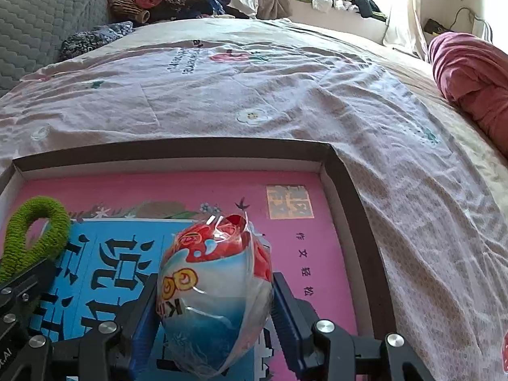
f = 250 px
Q1. Tell me how wide the plastic-wrapped egg-shaped toy is. I need it in mm.
A1. 45 mm

Q2. Looking at this photo, what's the depth of the plastic-wrapped egg-shaped toy in mm?
A2. 82 mm

